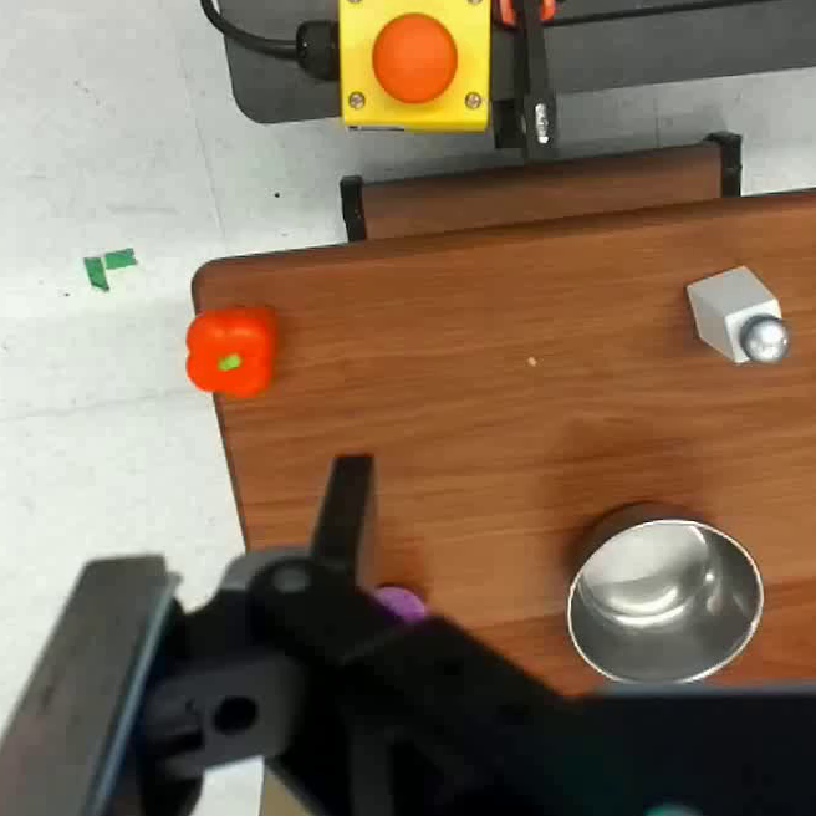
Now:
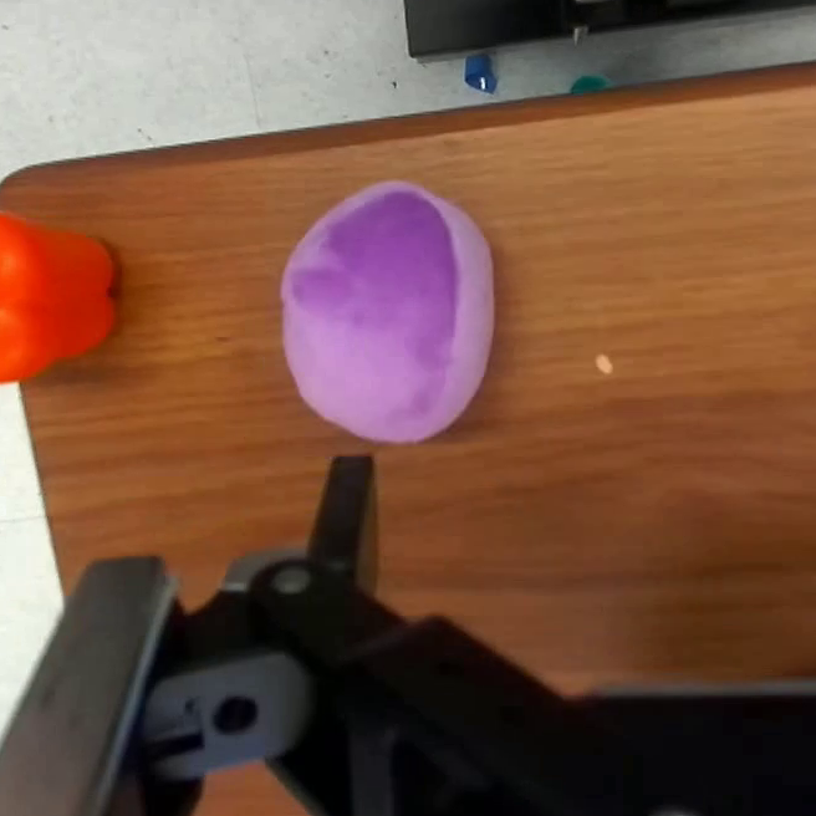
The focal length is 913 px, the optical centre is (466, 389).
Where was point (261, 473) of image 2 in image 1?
[352, 422]
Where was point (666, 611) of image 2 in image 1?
[560, 478]
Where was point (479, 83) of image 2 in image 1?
hidden
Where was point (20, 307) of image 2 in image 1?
[258, 359]
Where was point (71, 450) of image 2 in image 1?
[245, 415]
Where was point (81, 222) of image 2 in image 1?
[251, 295]
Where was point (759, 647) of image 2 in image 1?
[605, 492]
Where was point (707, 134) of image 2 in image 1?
[581, 251]
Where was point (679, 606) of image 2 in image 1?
[567, 475]
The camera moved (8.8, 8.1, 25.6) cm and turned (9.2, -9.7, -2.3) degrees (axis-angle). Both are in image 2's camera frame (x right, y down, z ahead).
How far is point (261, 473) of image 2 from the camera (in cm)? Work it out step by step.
Match in image 1: (352, 422)
Lens distortion: small
Corrected for the turn = (352, 422) rotated by (-9.2, 9.7, 2.3) degrees = (503, 569)
Shift in x = 503 - 261 = 242 px
Pixels from centre = 503 - 466 = 37 px
Depth = (focal length · move right - pixels from centre · move ahead) / shift = (913 · 8.8 - 37 · 25.6) / 242 = (8034.4 - 947.2) / 242 = 7087.2 / 242 = 29.3 cm
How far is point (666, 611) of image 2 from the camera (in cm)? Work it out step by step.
Match in image 1: (560, 478)
Lens distortion: small
Corrected for the turn = (560, 478) rotated by (-9.2, 9.7, 2.3) degrees = (719, 643)
Shift in x = 719 - 666 = 53 px
Pixels from centre = 719 - 466 = 253 px
Depth = (focal length · move right - pixels from centre · move ahead) / shift = (913 · 8.8 - 253 · 25.6) / 53 = (8034.4 - 6476.8) / 53 = 1557.6 / 53 = 29.4 cm
